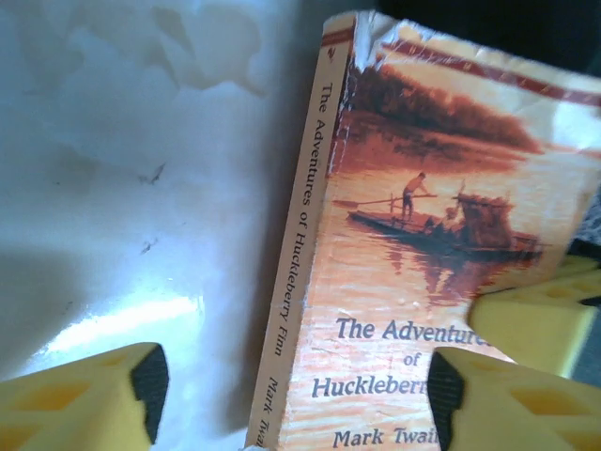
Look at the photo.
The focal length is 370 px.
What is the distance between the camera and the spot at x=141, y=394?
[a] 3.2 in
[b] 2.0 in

a

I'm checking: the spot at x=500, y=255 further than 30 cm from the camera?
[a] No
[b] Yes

a

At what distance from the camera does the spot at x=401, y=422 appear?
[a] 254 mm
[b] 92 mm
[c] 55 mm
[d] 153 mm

d

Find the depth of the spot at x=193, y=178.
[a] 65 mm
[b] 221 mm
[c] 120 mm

c

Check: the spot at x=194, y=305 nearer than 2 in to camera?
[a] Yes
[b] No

b

